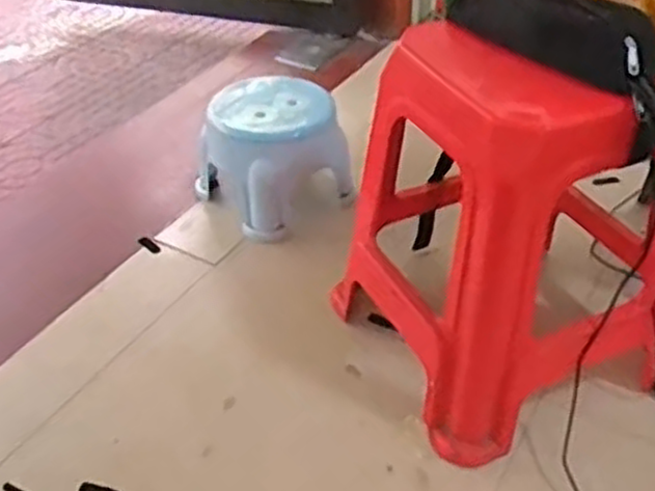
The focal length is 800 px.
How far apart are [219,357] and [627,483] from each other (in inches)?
23.19

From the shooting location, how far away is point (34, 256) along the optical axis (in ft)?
4.39

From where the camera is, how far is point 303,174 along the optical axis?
1.43m

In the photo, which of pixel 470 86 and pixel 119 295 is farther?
pixel 119 295

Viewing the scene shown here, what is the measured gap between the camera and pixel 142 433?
1.10m

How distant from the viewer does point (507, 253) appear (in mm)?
929

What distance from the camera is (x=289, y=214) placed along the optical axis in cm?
146.1

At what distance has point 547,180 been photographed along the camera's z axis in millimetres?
880

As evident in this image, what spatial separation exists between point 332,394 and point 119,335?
1.098 ft

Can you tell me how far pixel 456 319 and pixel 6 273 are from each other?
2.437 feet

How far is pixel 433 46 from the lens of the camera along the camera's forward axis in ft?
3.20

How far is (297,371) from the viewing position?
1.18 meters

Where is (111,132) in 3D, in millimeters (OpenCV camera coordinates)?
(-444, -233, 1659)

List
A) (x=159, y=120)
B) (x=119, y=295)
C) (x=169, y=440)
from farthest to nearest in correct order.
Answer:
1. (x=159, y=120)
2. (x=119, y=295)
3. (x=169, y=440)

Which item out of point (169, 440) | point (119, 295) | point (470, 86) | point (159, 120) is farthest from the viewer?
point (159, 120)

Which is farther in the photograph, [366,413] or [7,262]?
[7,262]

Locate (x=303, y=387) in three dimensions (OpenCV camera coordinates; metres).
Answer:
(-0.034, 0.203, 1.159)

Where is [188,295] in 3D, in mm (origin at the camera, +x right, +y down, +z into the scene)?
(-223, 80, 1300)

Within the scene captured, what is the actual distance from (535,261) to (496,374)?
161 mm

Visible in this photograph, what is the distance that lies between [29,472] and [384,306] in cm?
53.9

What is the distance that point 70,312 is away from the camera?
1261 millimetres

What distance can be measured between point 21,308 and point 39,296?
0.04 metres

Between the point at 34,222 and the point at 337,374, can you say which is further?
the point at 34,222
